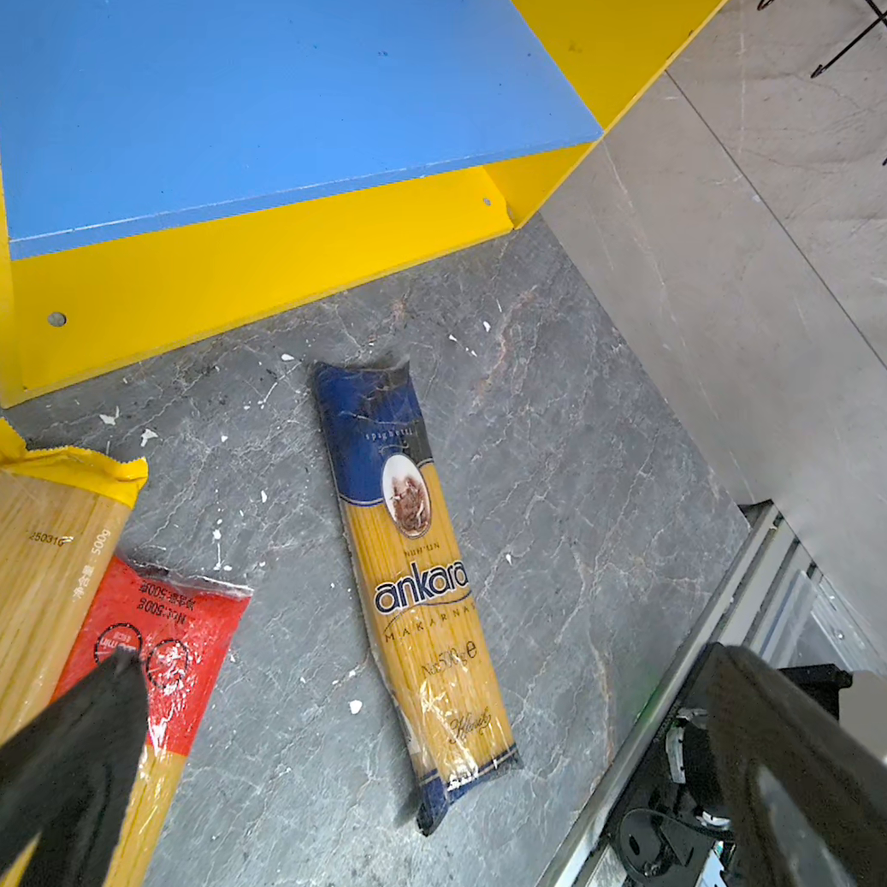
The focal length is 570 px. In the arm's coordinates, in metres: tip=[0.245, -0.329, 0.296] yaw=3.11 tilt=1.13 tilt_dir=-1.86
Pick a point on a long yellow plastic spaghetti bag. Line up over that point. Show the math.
Long yellow plastic spaghetti bag: pixel (429, 649)
Going straight down, the gripper lands at: (177, 754)
Gap right in the picture ≈ 0.136 m
Gap up in the picture ≈ 0.052 m
Picture right, in the arm's axes = (cos(yaw), sin(yaw)) = (cos(3.11), sin(3.11)) = (-1.000, 0.032)
Picture up, in the arm's axes = (-sin(yaw), cos(yaw)) = (-0.032, -1.000)
Move = gap right × picture right + gap up × picture up = 0.136 × (-1.000, 0.032) + 0.052 × (-0.032, -1.000) = (-0.138, -0.048) m
Goal = tip + move = (0.245, -0.329) + (-0.138, -0.048) = (0.107, -0.377) m
Distance to move = √((-0.138)² + (-0.048)²) = 0.146 m
Lined up already (within 0.02 m)? 0.146 ≥ 0.02, so no
